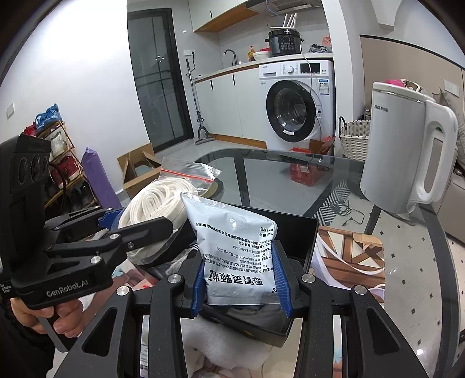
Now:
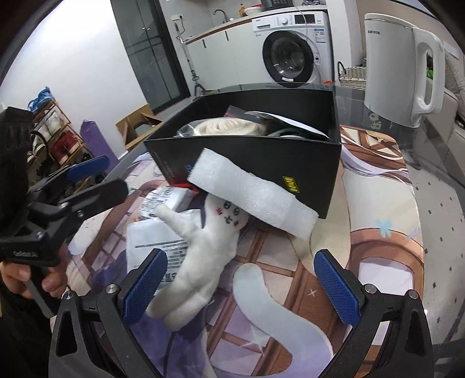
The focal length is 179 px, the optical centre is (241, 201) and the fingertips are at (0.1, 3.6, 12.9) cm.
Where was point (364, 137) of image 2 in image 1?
[349, 246]
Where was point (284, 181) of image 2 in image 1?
[243, 331]
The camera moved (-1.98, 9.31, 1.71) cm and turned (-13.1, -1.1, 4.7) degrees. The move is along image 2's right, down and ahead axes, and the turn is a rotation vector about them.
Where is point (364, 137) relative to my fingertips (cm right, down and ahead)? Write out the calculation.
Same point in image 1: (349, 246)
Lens distortion: too large to triangulate
Depth by eye ≈ 20.1 cm
Right of the camera ≈ 17.9 cm
Down from the camera ≈ -9.2 cm
Offset = (right, down, depth) − fingertips = (17.9, -9.2, 20.1) − (0.1, 3.6, 12.9) = (17.8, -12.8, 7.2) cm
Would the fingertips close on that exact spot? no
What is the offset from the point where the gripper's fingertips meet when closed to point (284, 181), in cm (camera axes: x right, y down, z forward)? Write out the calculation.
Same point in image 1: (243, 331)
Lens distortion: too large to triangulate
Depth by eye ≈ 12.8 cm
Right of the camera = (x − centre x) × depth ÷ focal length = (284 − 241) × 12.8 ÷ 179 = 3.1 cm
Down from the camera = (y − centre y) × depth ÷ focal length = (181 − 201) × 12.8 ÷ 179 = -1.4 cm
Offset = (right, down, depth) − fingertips = (3.1, -1.4, 12.8) − (0.1, 3.6, 12.9) = (3.0, -5.0, -0.1) cm
Would the fingertips close on that exact spot? no
